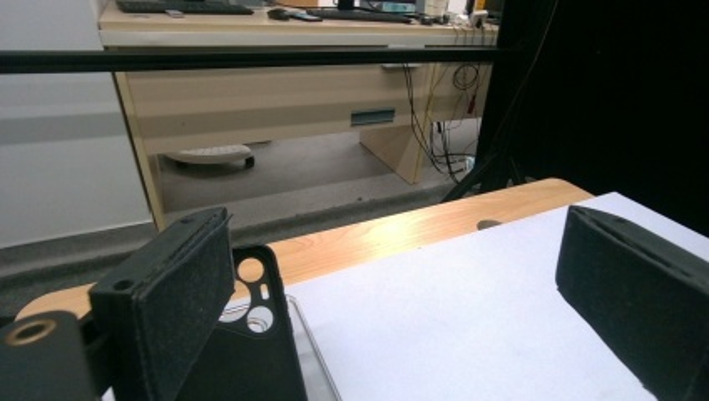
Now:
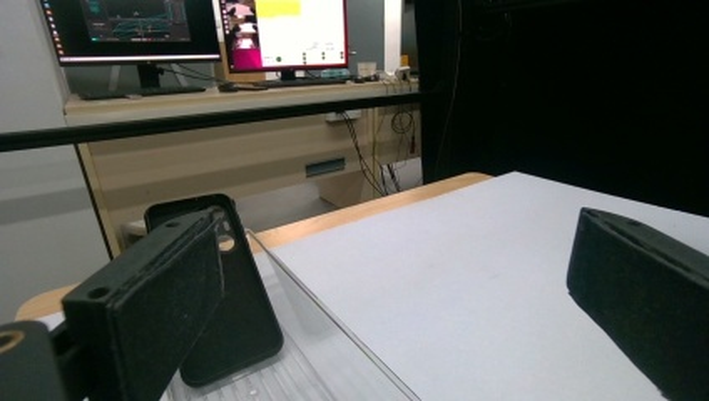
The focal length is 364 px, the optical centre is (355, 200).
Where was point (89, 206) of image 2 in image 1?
[123, 132]
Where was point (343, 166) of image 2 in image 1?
[392, 118]
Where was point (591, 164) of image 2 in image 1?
[689, 171]
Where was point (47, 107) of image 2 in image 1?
[81, 19]
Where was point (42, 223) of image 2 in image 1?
[77, 144]
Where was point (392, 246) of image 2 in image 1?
[466, 302]
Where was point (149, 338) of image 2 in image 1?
on the gripper
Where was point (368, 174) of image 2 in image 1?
[417, 130]
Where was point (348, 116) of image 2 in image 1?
[407, 64]
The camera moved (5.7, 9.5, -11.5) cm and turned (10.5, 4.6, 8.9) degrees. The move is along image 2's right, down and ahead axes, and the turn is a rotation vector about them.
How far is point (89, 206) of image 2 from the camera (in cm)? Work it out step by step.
Same point in image 1: (123, 132)
Lens distortion: small
Corrected for the turn = (123, 132) rotated by (-10.5, -4.6, -8.9) degrees = (79, 238)
Disparity in y = 238 - 206 = 32 px
Pixels from centre = 238 - 200 = 38 px
Depth = (focal length * move down - pixels from centre * move ahead) / disparity = (364 * 9.5 - 38 * (-11.5)) / 32 = (3458 - (-437)) / 32 = 3895 / 32 = 121.7 cm
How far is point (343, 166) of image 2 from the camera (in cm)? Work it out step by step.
Same point in image 1: (392, 118)
Lens distortion: small
Corrected for the turn = (392, 118) rotated by (-10.5, -4.6, -8.9) degrees = (354, 184)
Disparity in y = 184 - 166 = 18 px
Pixels from centre = 184 - 200 = -16 px
Depth = (focal length * move down - pixels from centre * move ahead) / disparity = (364 * 9.5 - (-16) * (-11.5)) / 18 = (3458 - 184) / 18 = 3274 / 18 = 181.9 cm
